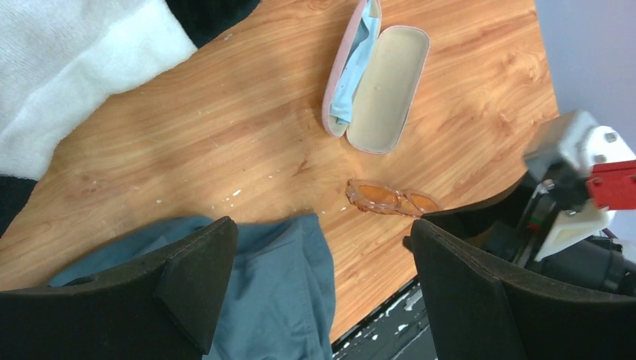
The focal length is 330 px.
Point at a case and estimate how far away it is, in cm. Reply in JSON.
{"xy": [385, 93], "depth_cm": 39.9}
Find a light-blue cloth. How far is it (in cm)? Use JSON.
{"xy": [340, 110], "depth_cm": 34.1}
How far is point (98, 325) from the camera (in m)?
0.060
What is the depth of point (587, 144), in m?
0.162
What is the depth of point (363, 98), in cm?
38.5
